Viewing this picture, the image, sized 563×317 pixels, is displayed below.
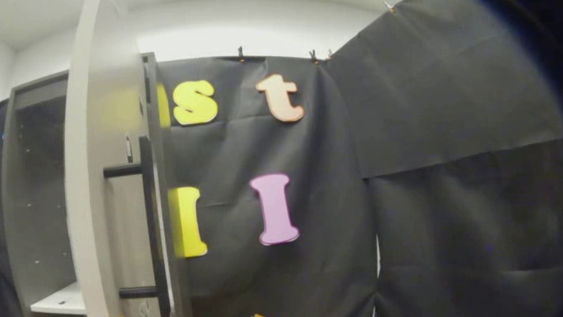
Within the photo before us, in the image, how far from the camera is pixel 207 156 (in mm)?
985

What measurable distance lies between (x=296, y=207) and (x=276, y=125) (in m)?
0.384

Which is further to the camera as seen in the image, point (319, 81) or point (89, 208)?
point (319, 81)

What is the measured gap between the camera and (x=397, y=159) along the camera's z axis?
96.1cm

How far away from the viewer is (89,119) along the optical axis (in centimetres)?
12.8

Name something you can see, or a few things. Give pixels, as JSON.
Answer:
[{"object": "door", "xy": [120, 246]}]

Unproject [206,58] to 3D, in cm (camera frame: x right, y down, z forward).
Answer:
(-29.9, -55.1, 113.6)

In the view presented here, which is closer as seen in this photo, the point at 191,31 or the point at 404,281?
the point at 404,281

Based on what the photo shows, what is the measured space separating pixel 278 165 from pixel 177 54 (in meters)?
0.791

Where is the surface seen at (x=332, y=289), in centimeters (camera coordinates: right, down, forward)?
(24.6, 56.6, 94.2)

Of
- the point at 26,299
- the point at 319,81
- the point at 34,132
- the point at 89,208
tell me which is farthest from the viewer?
the point at 319,81

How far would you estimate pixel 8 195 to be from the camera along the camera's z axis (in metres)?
0.307

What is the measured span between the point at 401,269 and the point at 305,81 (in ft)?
3.253

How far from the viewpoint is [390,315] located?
0.880 m

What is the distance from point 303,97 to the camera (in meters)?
1.181

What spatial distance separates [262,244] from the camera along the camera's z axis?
0.918 metres

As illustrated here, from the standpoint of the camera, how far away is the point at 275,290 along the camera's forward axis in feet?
2.894

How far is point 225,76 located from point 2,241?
124.8cm
